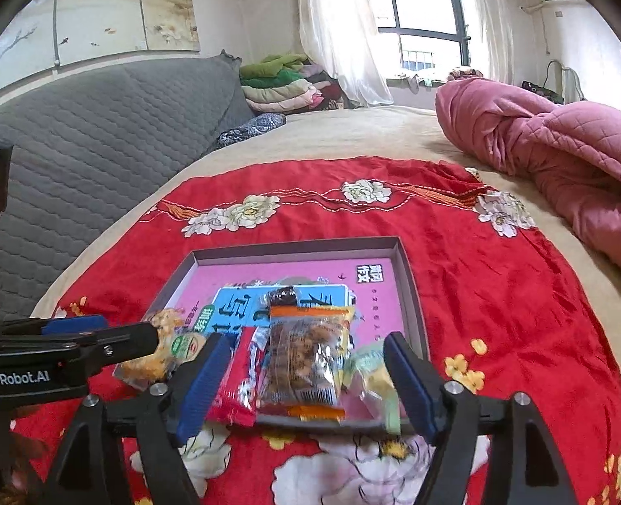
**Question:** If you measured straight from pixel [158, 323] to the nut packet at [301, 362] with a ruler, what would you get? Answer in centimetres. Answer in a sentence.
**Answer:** The Euclidean distance from pixel [158, 323] to the nut packet at [301, 362] measures 15 centimeters.

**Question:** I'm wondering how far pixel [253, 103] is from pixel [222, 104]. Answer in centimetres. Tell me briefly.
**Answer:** Straight-line distance, pixel [222, 104] to pixel [253, 103]: 42 centimeters.

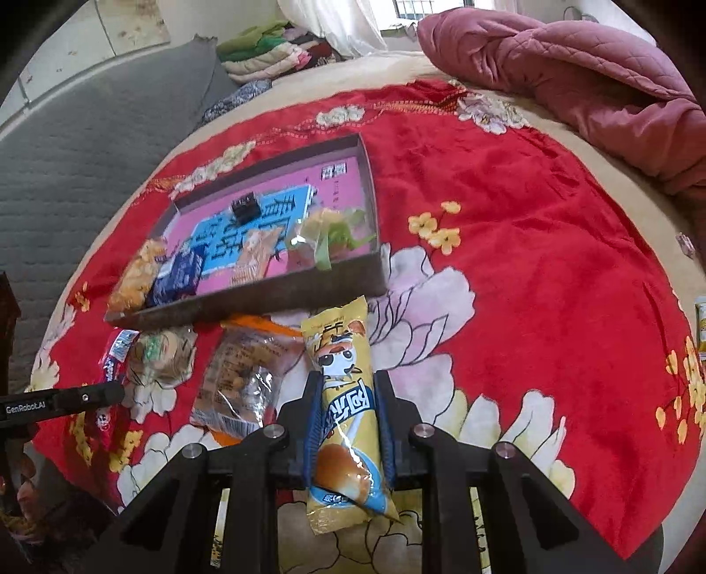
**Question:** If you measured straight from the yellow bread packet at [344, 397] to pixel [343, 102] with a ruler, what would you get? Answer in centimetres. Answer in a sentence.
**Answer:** The Euclidean distance from the yellow bread packet at [344, 397] to pixel [343, 102] measures 59 centimeters.

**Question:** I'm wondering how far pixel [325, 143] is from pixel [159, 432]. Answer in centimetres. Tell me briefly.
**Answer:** Straight-line distance, pixel [159, 432] to pixel [325, 143]: 35 centimeters.

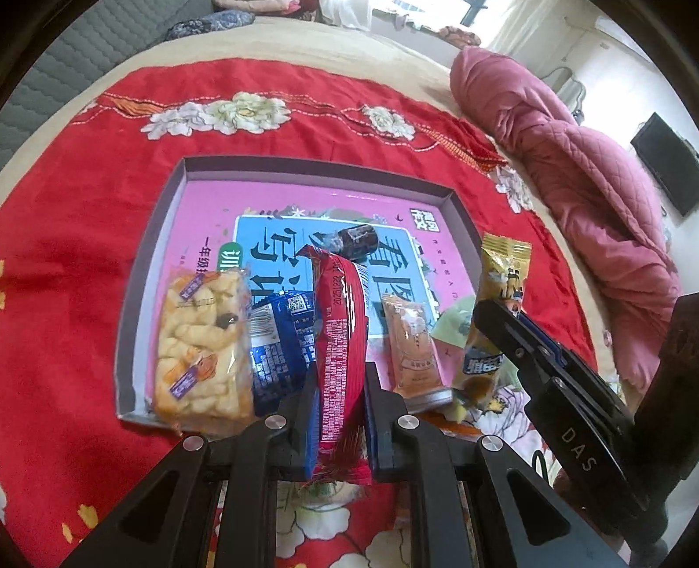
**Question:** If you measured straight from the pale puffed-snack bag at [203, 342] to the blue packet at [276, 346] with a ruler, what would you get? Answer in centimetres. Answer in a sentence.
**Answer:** The Euclidean distance from the pale puffed-snack bag at [203, 342] to the blue packet at [276, 346] measures 5 centimeters.

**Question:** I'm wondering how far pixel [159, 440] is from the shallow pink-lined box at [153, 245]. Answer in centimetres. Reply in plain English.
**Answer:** Straight-line distance, the shallow pink-lined box at [153, 245] to pixel [159, 440]: 14 centimeters.

